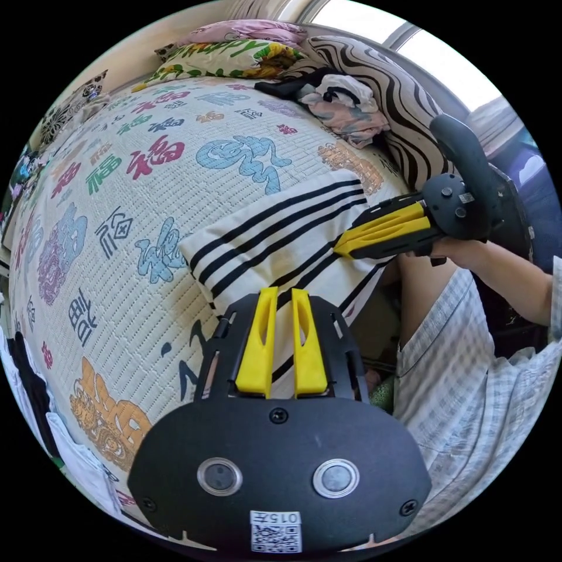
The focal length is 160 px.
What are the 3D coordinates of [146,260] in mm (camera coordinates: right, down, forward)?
(-179, -35, 168)

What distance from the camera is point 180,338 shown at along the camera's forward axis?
0.551 ft

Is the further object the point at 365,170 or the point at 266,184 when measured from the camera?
the point at 365,170

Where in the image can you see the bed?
(116, 193)

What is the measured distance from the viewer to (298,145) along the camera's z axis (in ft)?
0.936

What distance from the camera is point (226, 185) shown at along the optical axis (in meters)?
0.217

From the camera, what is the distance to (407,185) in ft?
1.310

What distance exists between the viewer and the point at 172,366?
0.158 meters

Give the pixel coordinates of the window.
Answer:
(410, 41)

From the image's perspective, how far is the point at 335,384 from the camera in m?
0.060

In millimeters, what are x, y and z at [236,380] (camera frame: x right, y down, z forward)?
(-20, 40, 63)

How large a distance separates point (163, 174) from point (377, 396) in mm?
535

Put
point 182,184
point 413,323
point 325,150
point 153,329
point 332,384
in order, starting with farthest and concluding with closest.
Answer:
point 325,150, point 413,323, point 182,184, point 153,329, point 332,384

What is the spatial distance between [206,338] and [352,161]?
0.496m

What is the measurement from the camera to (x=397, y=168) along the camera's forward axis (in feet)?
1.373

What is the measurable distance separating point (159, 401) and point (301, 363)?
8.28 inches

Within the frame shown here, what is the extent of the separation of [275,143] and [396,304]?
1128mm

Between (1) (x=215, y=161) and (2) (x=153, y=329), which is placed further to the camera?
(1) (x=215, y=161)

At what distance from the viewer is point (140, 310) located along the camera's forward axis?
15.7cm
